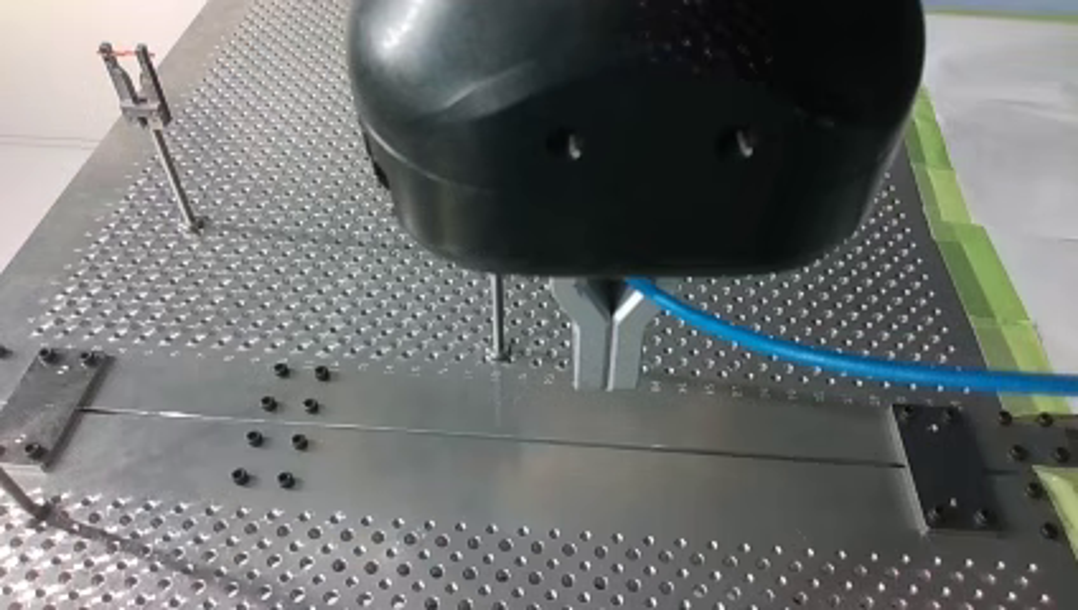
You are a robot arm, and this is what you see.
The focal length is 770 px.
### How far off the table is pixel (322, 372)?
0 inches

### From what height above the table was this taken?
18 inches

